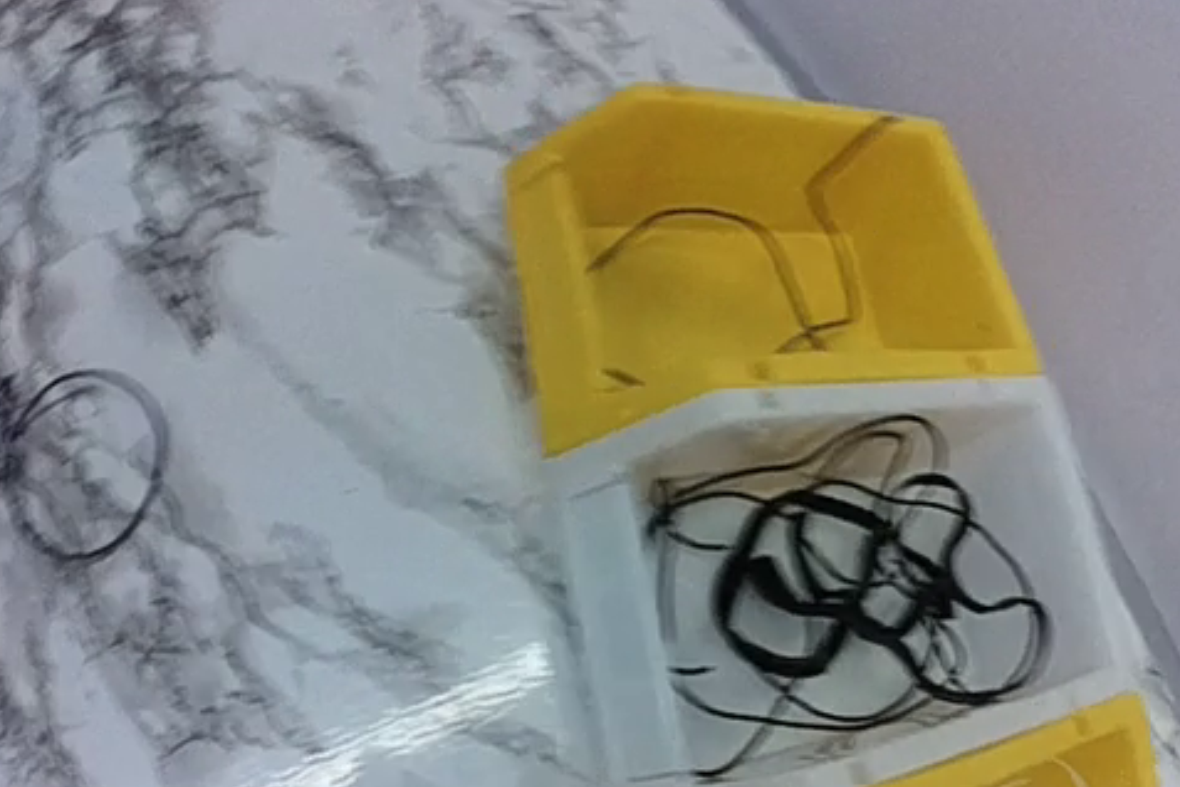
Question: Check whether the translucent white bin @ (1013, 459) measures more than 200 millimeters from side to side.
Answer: no

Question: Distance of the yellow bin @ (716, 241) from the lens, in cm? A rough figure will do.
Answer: 36

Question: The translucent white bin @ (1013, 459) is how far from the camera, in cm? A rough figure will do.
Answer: 30

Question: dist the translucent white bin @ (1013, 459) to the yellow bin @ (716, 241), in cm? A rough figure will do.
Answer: 16

